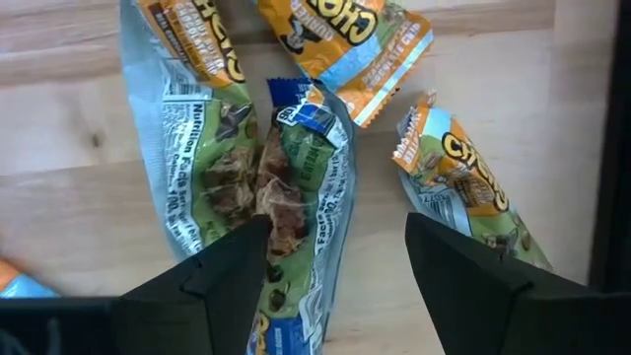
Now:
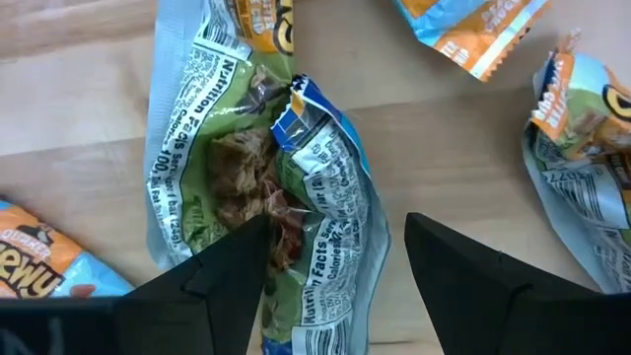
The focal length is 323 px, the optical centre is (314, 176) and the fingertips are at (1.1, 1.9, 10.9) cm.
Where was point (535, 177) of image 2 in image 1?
[414, 198]
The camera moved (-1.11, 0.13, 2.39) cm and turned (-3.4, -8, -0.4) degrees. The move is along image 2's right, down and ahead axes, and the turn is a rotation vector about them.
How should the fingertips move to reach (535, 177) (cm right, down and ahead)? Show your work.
Match in image 1: (414, 198)
Lens distortion: small
Without the rotation = (414, 198) rotated by (3.4, 8, 0.4) degrees = (466, 180)
Disparity in x = 466 - 535 = -69 px
Pixels from centre = 466 - 314 = 152 px
Depth = (focal length · move right - pixels from centre · move ahead) / disparity = (323 · (-1.11) - 152 · 2.39) / (-69) = (-358.53 - 363.28) / (-69) = -721.81 / (-69) = 10.5 cm
Right of the camera = (x - centre x) · depth / focal length = (535 - 314) · 10.5 / 323 = 7.2 cm
Down from the camera = (y - centre y) · depth / focal length = (177 - 176) · 10.5 / 323 = 0.0 cm
Offset = (right, down, depth) - fingertips = (7.2, 0.0, 10.5) - (1.1, 1.9, 10.9) = (6.1, -1.9, -0.4) cm
Between the fingers? no
